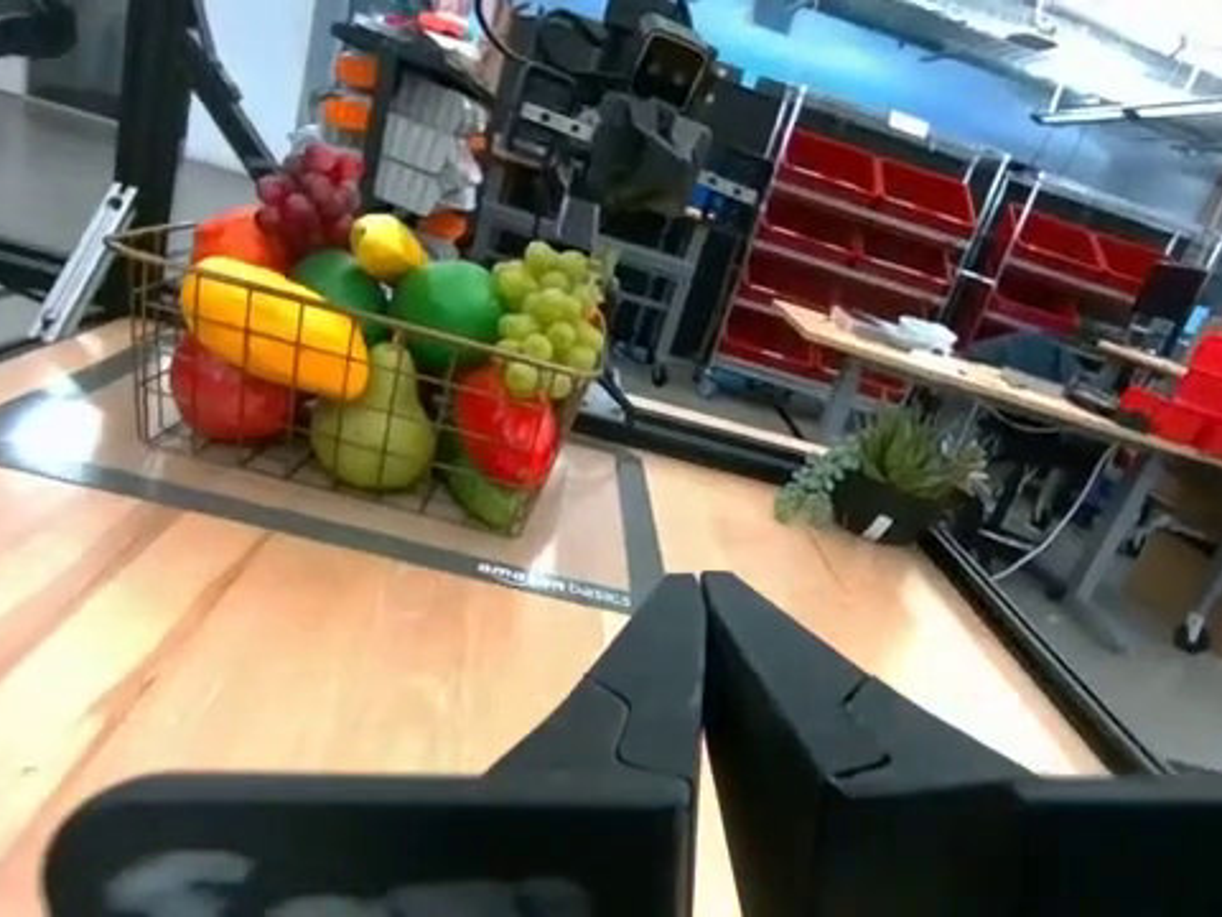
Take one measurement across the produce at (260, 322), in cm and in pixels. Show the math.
Actual size ≈ 11.0 cm
Endpoints: (184, 284), (369, 376)
Apparent size = √((369 - 184)² + (376 - 284)²) = 207 px
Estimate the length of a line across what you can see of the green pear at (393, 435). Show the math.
Actual size ≈ 6.2 cm
Endpoints: (355, 400), (428, 467)
Apparent size = √((428 - 355)² + (467 - 400)²) = 99 px
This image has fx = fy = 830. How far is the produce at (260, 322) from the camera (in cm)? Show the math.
Depth = focal length × actual size / apparent size = 830 × 11.0 / 207 = 44.1 cm
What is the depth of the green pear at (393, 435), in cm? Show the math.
Depth = focal length × actual size / apparent size = 830 × 6.2 / 99 = 52.0 cm
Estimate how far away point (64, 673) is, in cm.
31.2
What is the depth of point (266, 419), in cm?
50.5
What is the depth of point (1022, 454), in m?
3.273
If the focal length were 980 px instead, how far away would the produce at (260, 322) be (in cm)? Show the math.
Depth = focal length × actual size / apparent size = 980 × 11.0 / 207 = 52.1 cm
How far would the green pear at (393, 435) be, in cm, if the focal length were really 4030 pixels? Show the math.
Depth = focal length × actual size / apparent size = 4030 × 6.2 / 99 = 252.4 cm
